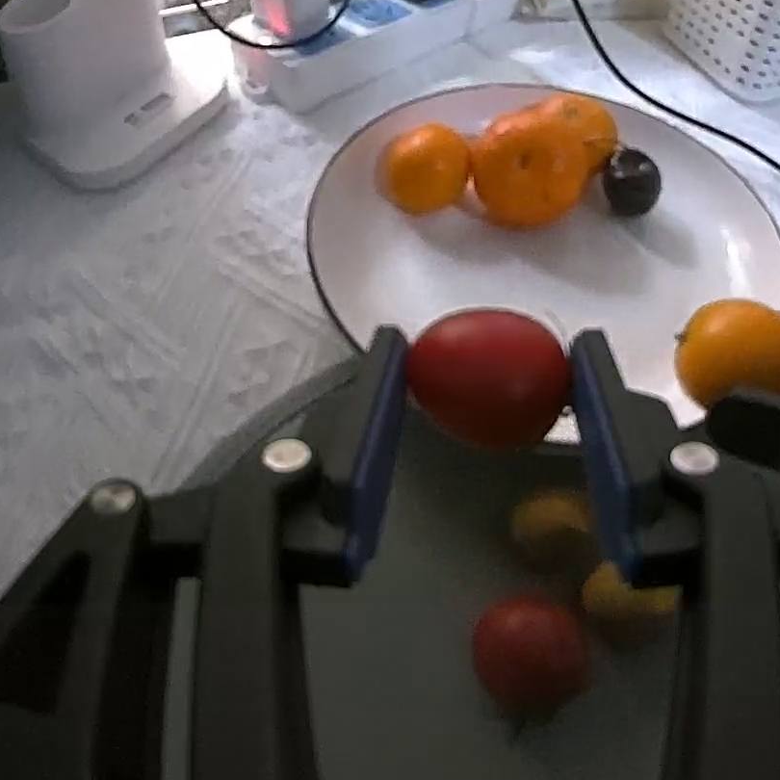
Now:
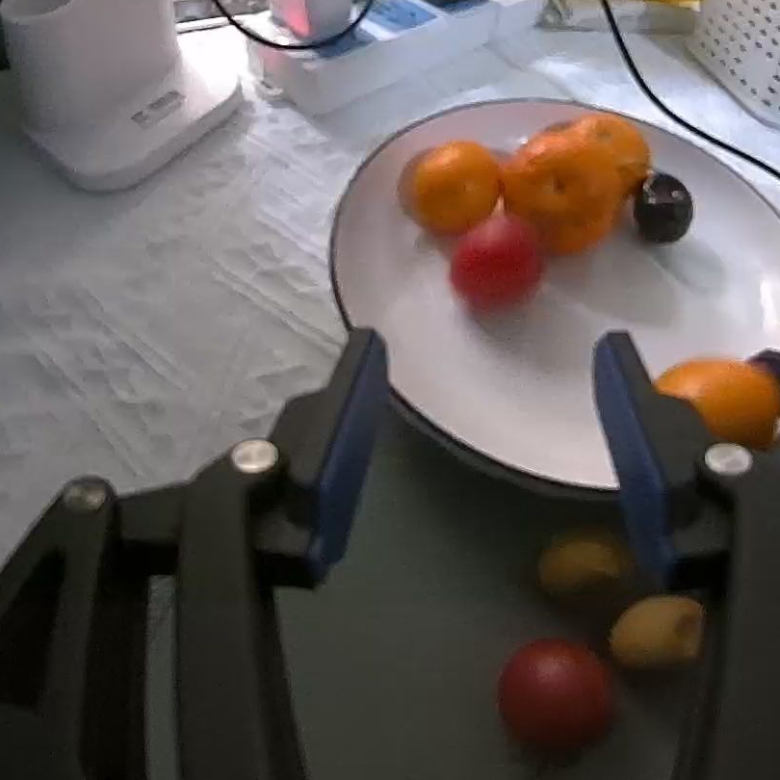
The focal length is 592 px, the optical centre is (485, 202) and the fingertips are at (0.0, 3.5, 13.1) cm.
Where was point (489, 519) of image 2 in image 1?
[460, 476]
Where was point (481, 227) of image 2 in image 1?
[452, 205]
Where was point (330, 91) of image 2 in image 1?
[312, 86]
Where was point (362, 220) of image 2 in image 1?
[338, 203]
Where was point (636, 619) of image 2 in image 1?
[606, 577]
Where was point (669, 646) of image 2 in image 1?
[641, 601]
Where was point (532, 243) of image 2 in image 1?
[500, 218]
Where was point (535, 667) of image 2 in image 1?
[510, 624]
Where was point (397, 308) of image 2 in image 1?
[372, 285]
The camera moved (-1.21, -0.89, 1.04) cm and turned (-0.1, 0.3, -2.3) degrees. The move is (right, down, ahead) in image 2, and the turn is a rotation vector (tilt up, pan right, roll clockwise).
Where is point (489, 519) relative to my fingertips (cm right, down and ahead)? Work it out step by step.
Same point in image 1: (460, 476)
Lens distortion: too large to triangulate
Depth ~ 15.3 cm
Right of the camera ~ 0.1 cm
Down from the camera ~ 9.1 cm
From the fingertips = (right, down, depth) - fingertips = (0.1, 9.1, 15.3) - (0.0, 3.5, 13.1) = (0.1, 5.6, 2.2) cm
If I closed now, would that point be between the fingertips? no
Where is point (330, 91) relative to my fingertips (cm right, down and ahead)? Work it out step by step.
Same point in image 1: (312, 86)
Lens distortion: too large to triangulate
Depth ~ 27.2 cm
Right of the camera ~ -7.3 cm
Down from the camera ~ -5.3 cm
From the fingertips = (right, down, depth) - fingertips = (-7.3, -5.3, 27.2) - (0.0, 3.5, 13.1) = (-7.3, -8.8, 14.1) cm
If I closed now, would that point be between the fingertips? no
